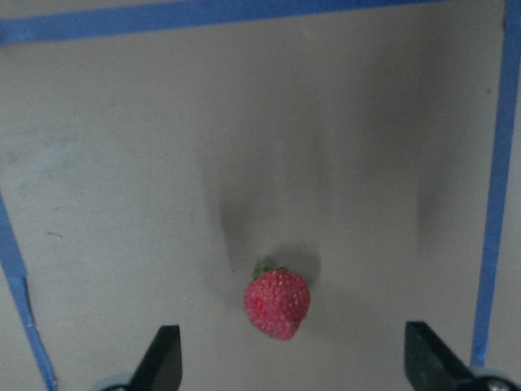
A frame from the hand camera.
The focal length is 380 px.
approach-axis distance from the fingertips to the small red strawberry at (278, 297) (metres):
0.010
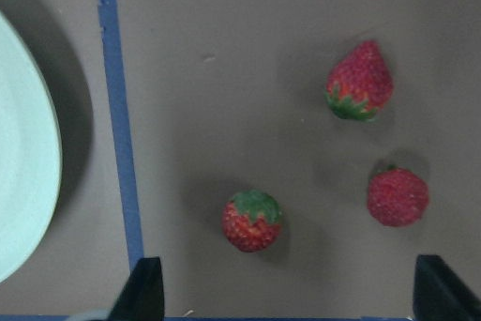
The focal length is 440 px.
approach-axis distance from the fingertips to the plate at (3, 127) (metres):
0.079
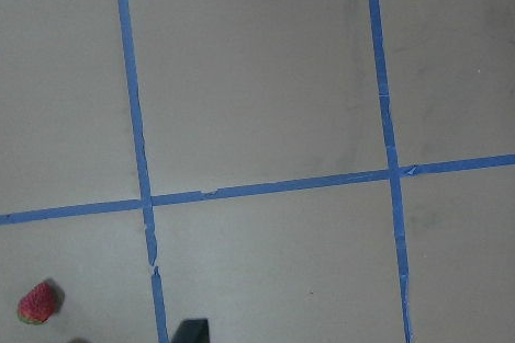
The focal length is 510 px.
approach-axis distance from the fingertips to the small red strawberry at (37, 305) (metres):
0.302
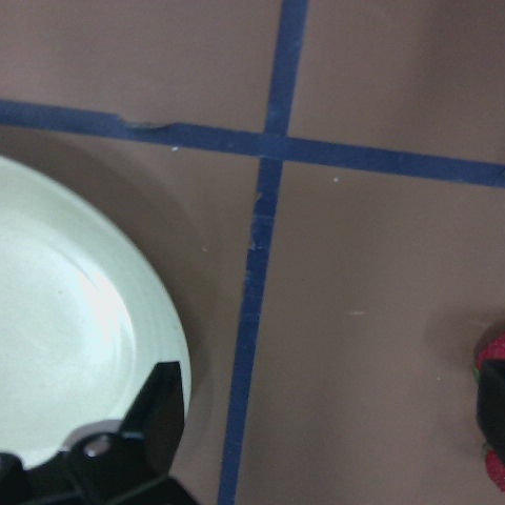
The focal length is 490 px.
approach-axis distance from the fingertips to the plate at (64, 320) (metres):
0.060
